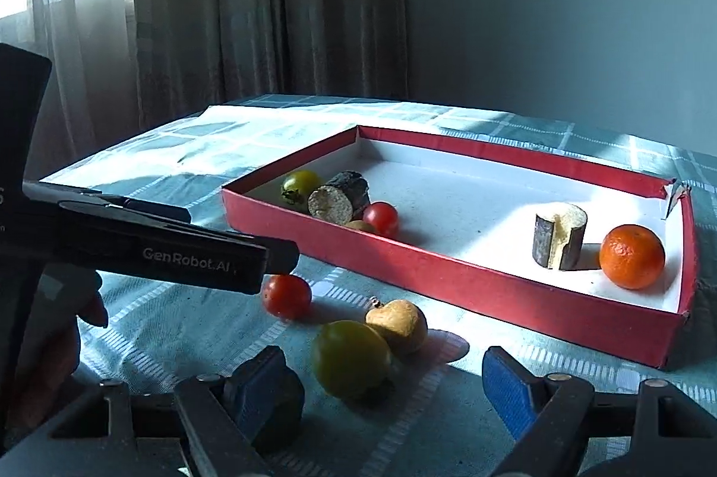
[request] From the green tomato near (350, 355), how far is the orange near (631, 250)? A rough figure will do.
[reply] Close to 18 cm.
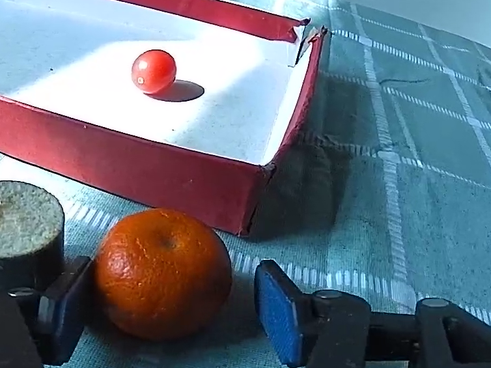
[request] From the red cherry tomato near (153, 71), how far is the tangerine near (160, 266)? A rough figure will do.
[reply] Close to 15 cm.
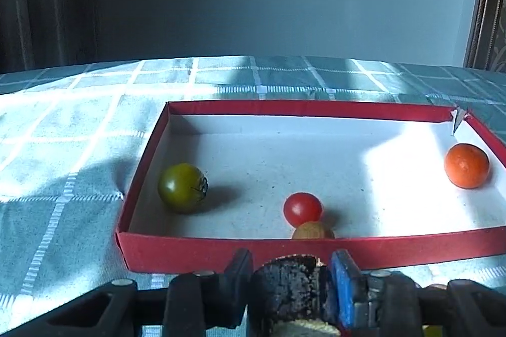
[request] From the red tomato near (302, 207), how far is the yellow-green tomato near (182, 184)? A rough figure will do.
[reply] Close to 8 cm.
